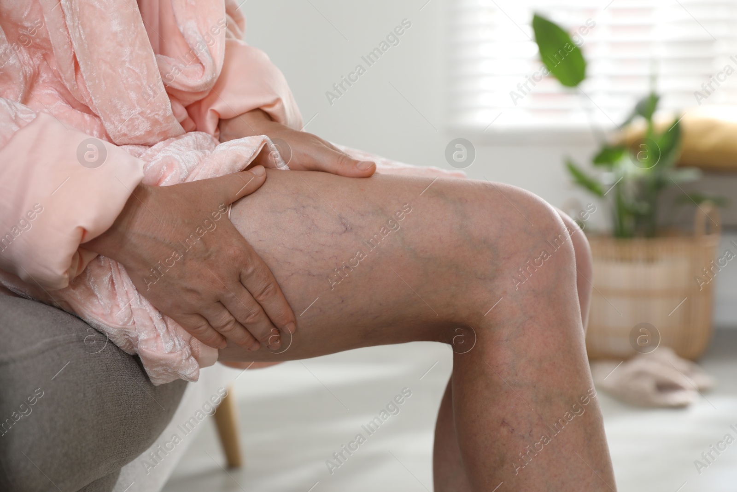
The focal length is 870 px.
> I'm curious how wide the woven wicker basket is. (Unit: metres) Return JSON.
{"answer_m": 0.35}
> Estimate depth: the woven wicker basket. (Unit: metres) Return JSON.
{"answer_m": 2.03}
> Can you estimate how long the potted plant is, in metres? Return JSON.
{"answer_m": 0.83}
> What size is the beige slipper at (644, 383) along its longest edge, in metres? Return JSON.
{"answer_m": 0.23}
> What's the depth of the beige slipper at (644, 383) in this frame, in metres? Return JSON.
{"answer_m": 1.82}
